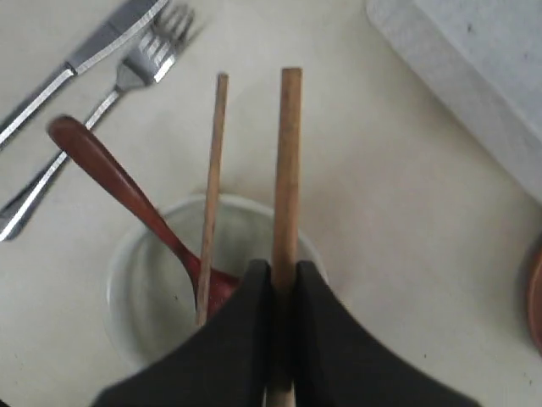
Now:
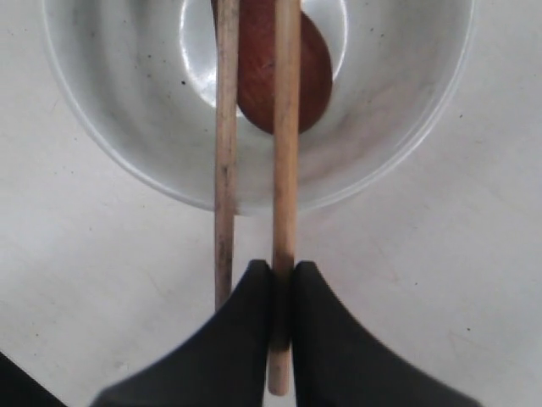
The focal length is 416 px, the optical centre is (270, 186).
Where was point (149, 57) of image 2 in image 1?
[157, 292]
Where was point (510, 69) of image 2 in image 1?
[375, 292]
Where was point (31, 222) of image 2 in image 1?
[79, 373]
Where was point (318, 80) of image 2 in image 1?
hidden
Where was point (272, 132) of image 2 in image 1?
hidden
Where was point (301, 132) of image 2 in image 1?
hidden
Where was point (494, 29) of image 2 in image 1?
[365, 270]
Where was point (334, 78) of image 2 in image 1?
hidden
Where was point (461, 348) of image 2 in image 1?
out of view
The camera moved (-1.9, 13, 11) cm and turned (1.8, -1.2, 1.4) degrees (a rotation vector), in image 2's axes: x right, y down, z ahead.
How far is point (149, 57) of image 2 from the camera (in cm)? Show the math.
In image 1: (157, 292)
Lens distortion: small
With the camera's turn undone = (157, 292) rotated by (-1.8, 1.2, -1.4) degrees = (168, 308)
Disparity in y = 308 - 57 = 251 px
Pixels from centre = 308 - 186 = 122 px
Depth = (focal length · move down - pixels from centre · move ahead) / disparity = (416 · 13 - 122 · 11) / 251 = (5408 - 1342) / 251 = 4066 / 251 = 16.2 cm
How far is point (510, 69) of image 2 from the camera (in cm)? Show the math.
In image 1: (375, 292)
Lens distortion: small
With the camera's turn undone = (375, 292) rotated by (-1.8, 1.2, -1.4) degrees = (388, 304)
Disparity in y = 304 - 69 = 235 px
Pixels from centre = 304 - 186 = 118 px
Depth = (focal length · move down - pixels from centre · move ahead) / disparity = (416 · 13 - 118 · 11) / 235 = (5408 - 1298) / 235 = 4110 / 235 = 17.5 cm
